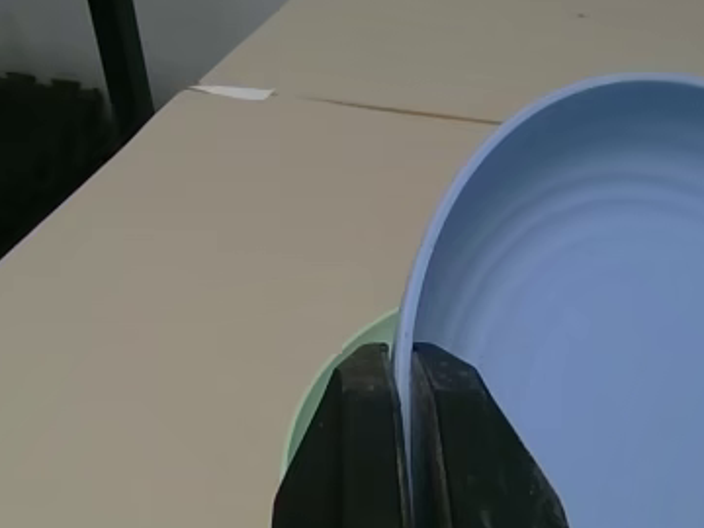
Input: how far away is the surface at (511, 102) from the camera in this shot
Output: 49.5 cm
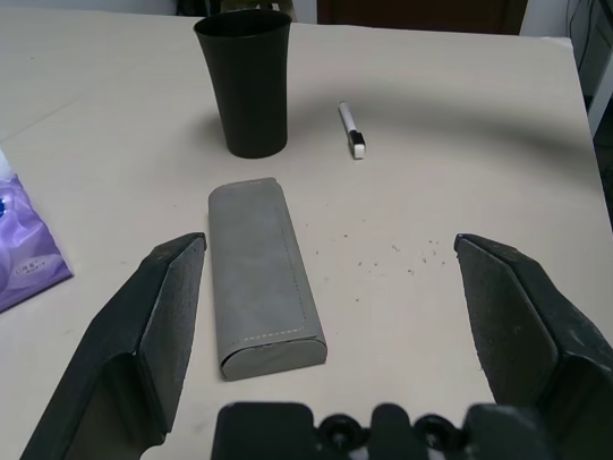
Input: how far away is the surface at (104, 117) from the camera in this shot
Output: 49.4 cm
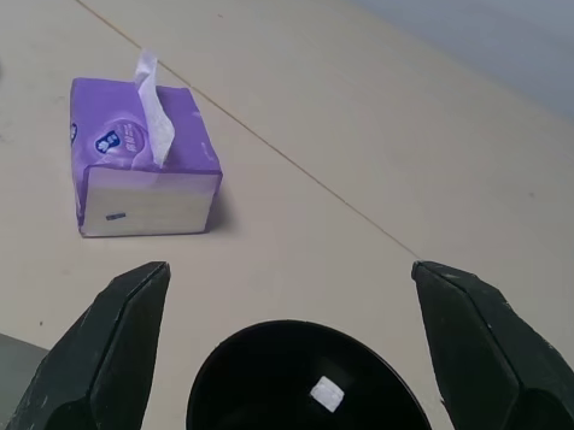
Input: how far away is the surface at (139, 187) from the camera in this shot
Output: 31.6 cm
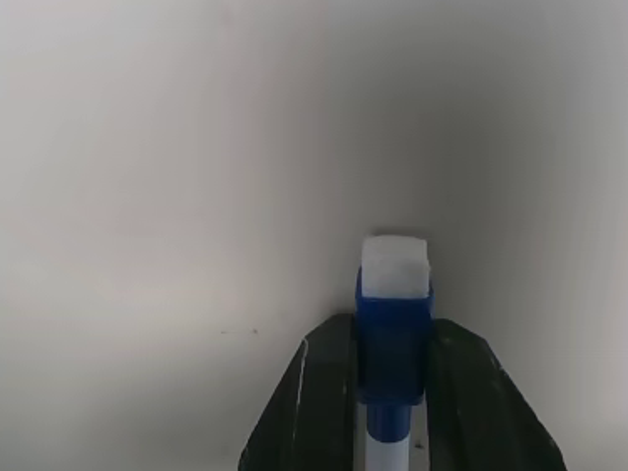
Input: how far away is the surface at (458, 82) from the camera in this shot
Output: 11.4 cm
